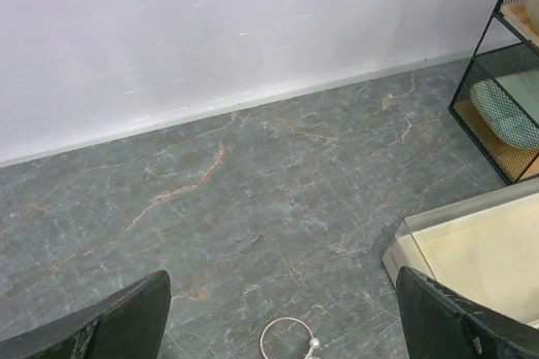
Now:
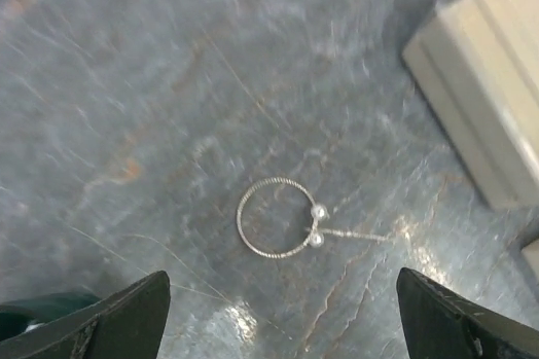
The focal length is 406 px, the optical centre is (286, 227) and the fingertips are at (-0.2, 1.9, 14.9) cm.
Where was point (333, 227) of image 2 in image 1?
[323, 357]
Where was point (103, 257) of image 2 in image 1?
[168, 344]
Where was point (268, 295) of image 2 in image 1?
out of view
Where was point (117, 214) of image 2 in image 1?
[186, 318]
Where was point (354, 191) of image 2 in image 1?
[340, 336]
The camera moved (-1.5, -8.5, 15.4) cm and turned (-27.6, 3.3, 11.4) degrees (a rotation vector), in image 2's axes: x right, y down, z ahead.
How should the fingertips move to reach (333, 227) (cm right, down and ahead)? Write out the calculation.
In image 1: (323, 357)
Lens distortion: small
With the camera's turn undone = (323, 357) rotated by (27.6, -3.3, -11.4) degrees = (303, 150)
Parallax in y = 150 - 227 = -77 px
Pixels from centre = 150 - 227 = -77 px
Depth = (focal length · move down - pixels from centre · move ahead) / parallax = (406 · (-8.5) - (-77) · 15.4) / (-77) = (-3451 - (-1185.8)) / (-77) = -2265.2 / (-77) = 29.4 cm
Right of the camera = (x - centre x) · depth / focal length = (333 - 286) · 29.4 / 406 = 3.4 cm
Down from the camera = (y - centre y) · depth / focal length = (227 - 227) · 29.4 / 406 = 0.0 cm
Offset = (right, down, depth) - fingertips = (3.4, 0.0, 29.4) - (-0.2, 1.9, 14.9) = (3.6, -1.9, 14.5) cm
Would closing now pinch that exact spot? no
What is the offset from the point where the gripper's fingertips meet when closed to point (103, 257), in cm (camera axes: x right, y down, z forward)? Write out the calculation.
In image 1: (168, 344)
Lens distortion: small
With the camera's turn undone = (168, 344) rotated by (27.6, -3.3, -11.4) degrees = (152, 169)
Parallax in y = 169 - 257 = -88 px
Pixels from centre = 169 - 227 = -58 px
Depth = (focal length · move down - pixels from centre · move ahead) / parallax = (406 · (-8.5) - (-58) · 15.4) / (-88) = (-3451 - (-893.2)) / (-88) = -2557.8 / (-88) = 29.1 cm
Right of the camera ≈ -13.3 cm
Down from the camera ≈ 2.2 cm
Offset = (right, down, depth) - fingertips = (-13.3, 2.2, 29.1) - (-0.2, 1.9, 14.9) = (-13.1, 0.3, 14.2) cm
Would closing now pinch that exact spot? no
